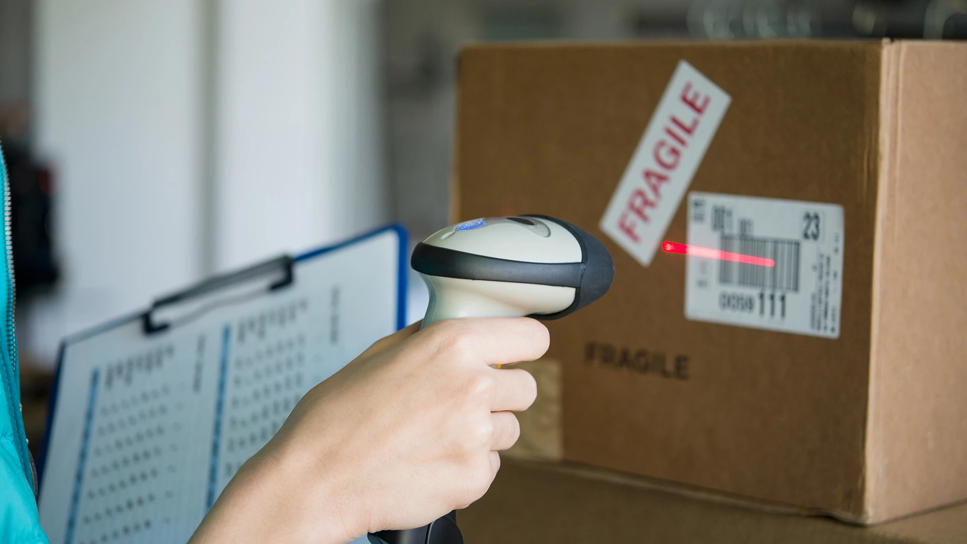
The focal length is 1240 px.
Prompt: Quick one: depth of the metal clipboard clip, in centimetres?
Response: 72.5

